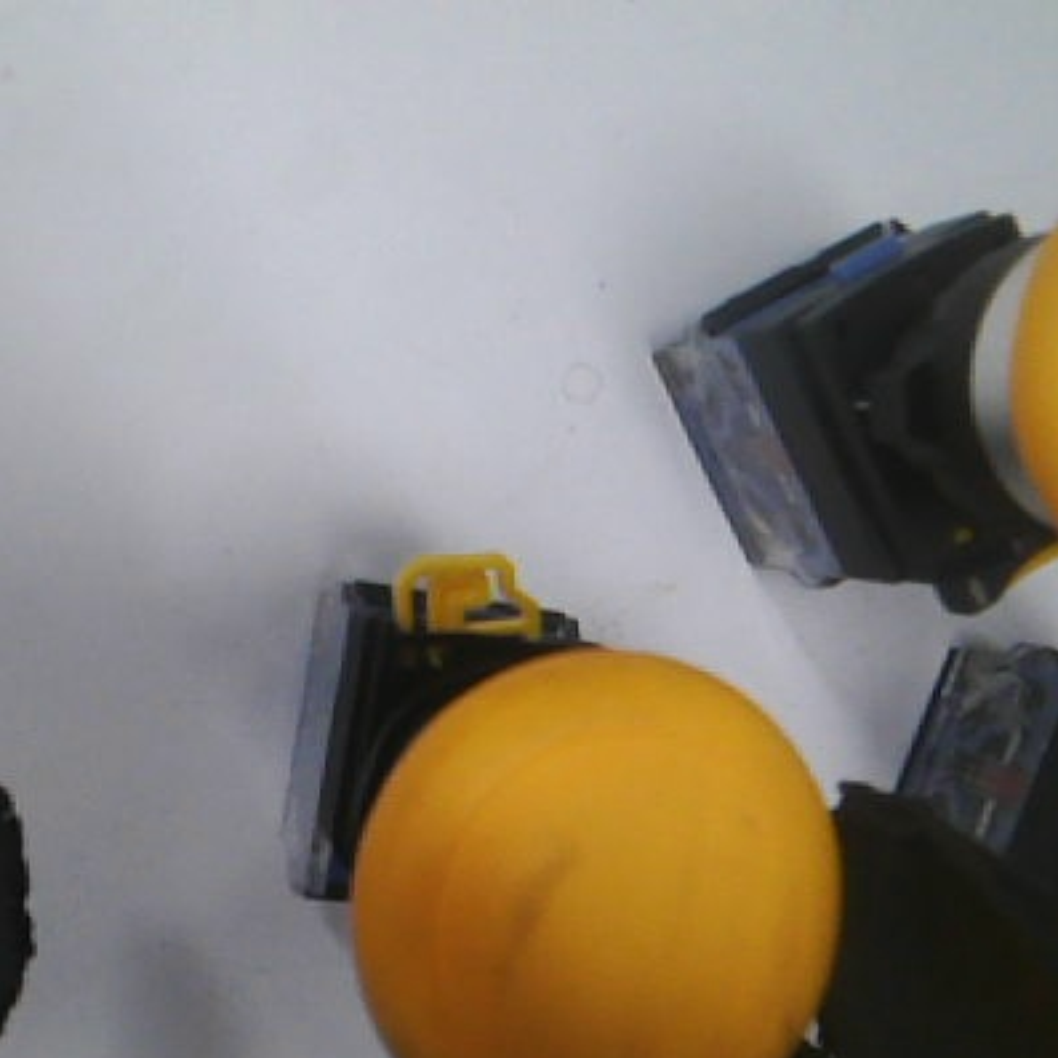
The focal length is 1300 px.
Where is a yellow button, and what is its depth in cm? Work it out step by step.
Position in the image: (600, 864)
Endpoints: (355, 906), (838, 906)
Size in the image = 838 - 355 = 483 px
Actual size ≈ 3.7 cm
Depth = focal length * actual size / size in the image = 1300 * 3.7 / 483 = 10.0 cm
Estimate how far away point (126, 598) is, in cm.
16.1
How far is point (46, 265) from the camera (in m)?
0.16
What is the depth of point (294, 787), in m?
0.16
